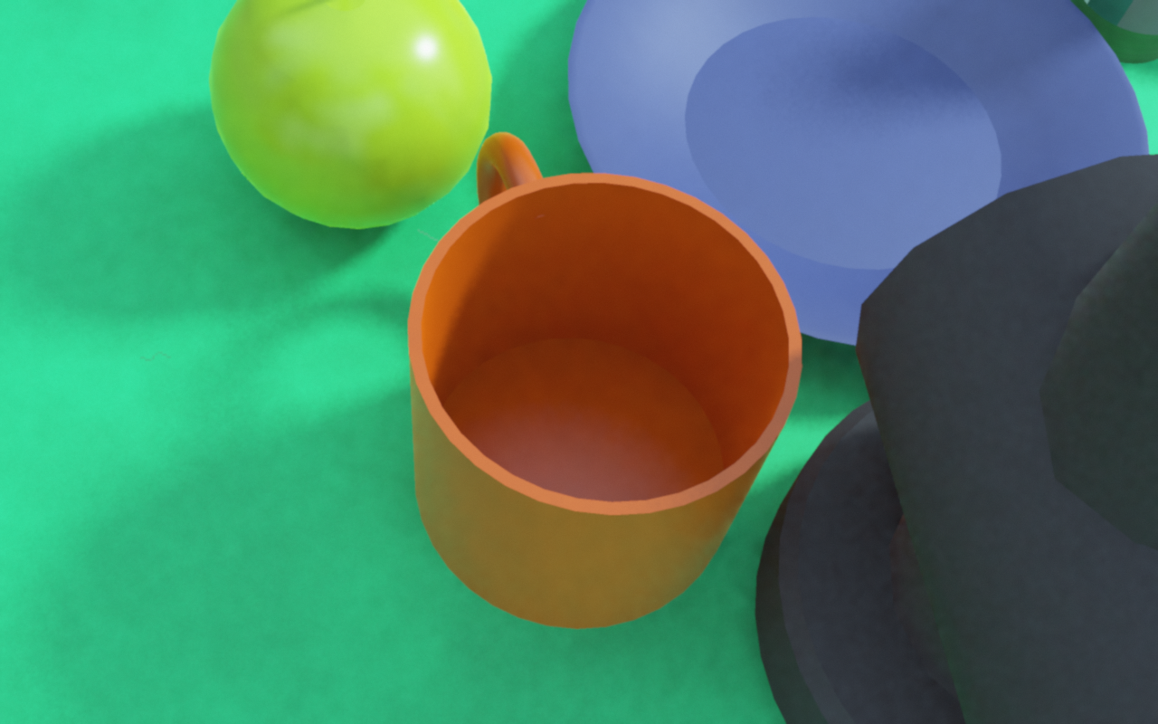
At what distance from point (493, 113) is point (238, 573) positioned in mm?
177

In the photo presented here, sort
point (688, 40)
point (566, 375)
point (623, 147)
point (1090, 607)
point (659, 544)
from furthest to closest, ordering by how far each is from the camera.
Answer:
point (688, 40) > point (623, 147) > point (566, 375) > point (659, 544) > point (1090, 607)

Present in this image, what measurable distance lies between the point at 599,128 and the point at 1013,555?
0.209 m

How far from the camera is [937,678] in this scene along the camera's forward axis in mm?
295

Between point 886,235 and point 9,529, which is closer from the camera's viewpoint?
point 9,529

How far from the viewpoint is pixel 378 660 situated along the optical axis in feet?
1.055

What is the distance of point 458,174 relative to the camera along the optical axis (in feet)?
1.185

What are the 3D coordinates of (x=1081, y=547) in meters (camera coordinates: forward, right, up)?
(0.220, 0.090, -0.033)

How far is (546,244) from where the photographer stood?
0.325 meters

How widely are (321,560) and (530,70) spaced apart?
18.9cm

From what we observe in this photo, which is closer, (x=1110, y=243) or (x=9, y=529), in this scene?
(x=1110, y=243)

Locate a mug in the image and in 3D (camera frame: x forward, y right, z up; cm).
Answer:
[592,388], at (36.3, 0.4, -0.8)

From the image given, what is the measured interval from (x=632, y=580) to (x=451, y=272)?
3.45 inches

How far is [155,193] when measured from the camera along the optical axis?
38.7cm

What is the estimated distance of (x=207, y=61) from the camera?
41.5 centimetres

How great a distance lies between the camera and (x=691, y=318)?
33.9 centimetres

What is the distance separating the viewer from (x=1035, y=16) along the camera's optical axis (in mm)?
437

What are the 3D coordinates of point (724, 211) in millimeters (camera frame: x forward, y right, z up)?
(399, 47, 49)
